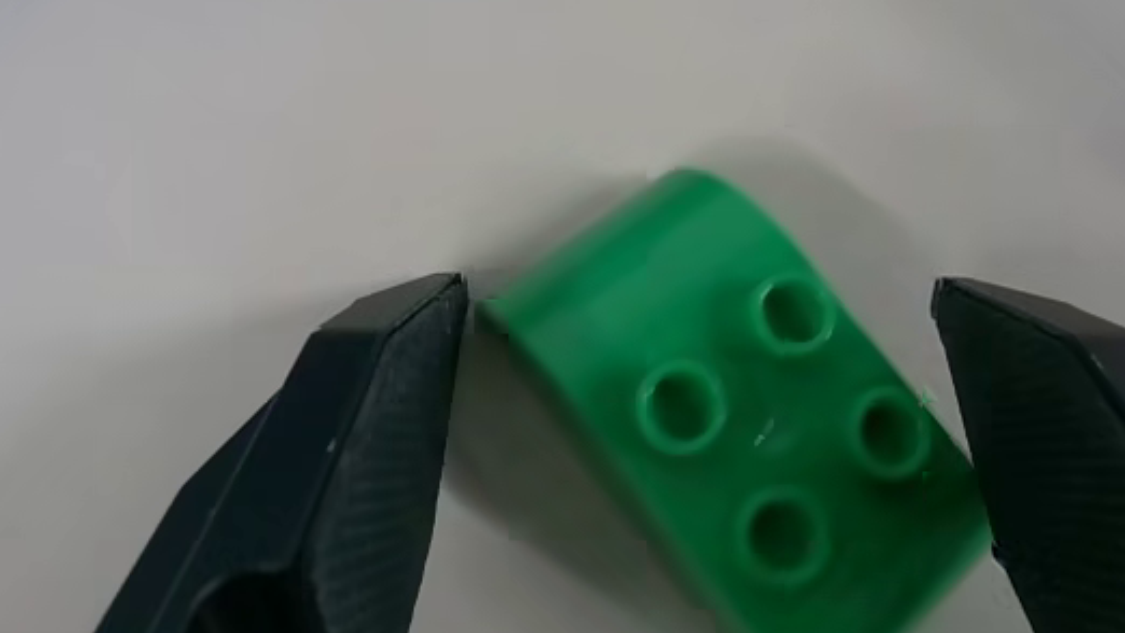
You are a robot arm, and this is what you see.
The physical width of the green block comes out to 1.3 in.
By my estimate, the green block is 3.5 in from the camera.
Physically, the green block is about 2.2 in in length.
